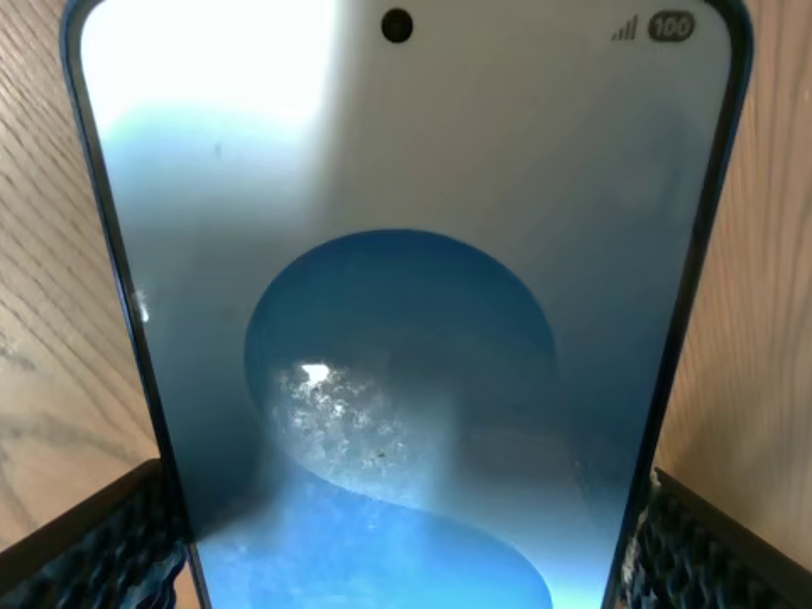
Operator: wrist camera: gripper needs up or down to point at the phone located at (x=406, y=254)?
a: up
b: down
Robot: a
